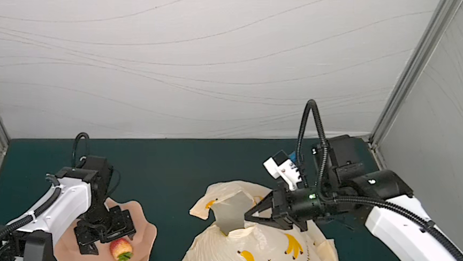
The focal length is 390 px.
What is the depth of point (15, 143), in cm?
125.2
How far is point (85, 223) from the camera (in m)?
0.803
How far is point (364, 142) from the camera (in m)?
1.266
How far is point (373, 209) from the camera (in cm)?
54.5
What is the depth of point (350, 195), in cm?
57.0
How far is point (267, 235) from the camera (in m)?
0.764
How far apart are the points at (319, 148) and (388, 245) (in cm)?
18.7
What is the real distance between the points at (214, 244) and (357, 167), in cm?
29.2
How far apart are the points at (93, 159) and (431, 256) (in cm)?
60.1
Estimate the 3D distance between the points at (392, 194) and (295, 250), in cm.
27.9
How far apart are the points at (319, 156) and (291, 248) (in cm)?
22.6
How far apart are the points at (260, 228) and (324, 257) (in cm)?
26.1
